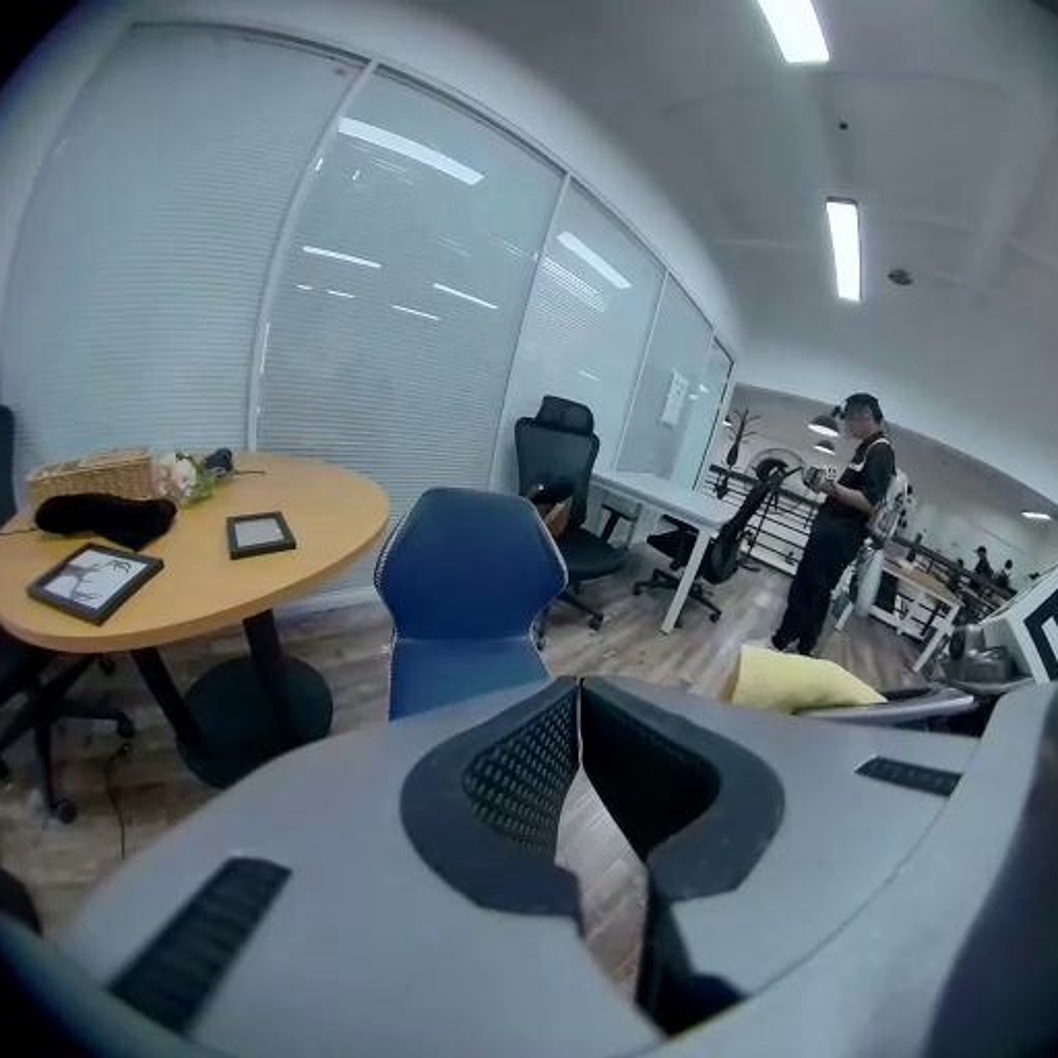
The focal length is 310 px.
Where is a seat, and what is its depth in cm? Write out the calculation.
Pixel: (472, 567)
Edge pixels: (387, 606), (562, 589)
Size in pixels = √((562 - 387)² + (606 - 589)²) = 176 px
True size ≈ 42.5 cm
Distance from the camera = focal length × true size / size in pixels = 310 × 42.5 / 176 = 74.9 cm
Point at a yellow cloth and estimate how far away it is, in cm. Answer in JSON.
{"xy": [773, 680], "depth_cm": 15.1}
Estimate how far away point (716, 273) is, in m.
2.259
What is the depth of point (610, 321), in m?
1.692
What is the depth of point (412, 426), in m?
1.188
